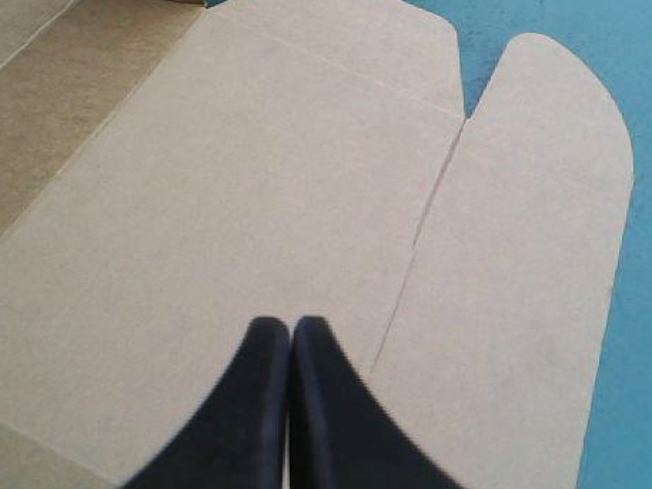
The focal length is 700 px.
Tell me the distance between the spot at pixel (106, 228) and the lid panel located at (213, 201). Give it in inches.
2.3 in

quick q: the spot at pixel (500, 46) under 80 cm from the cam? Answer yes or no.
Yes

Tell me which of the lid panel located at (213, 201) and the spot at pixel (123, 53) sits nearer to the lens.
The lid panel located at (213, 201)

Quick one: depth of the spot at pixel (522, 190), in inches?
16.3 in

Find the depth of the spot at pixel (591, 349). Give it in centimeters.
36.1 cm

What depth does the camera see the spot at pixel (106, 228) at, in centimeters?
36.1 cm

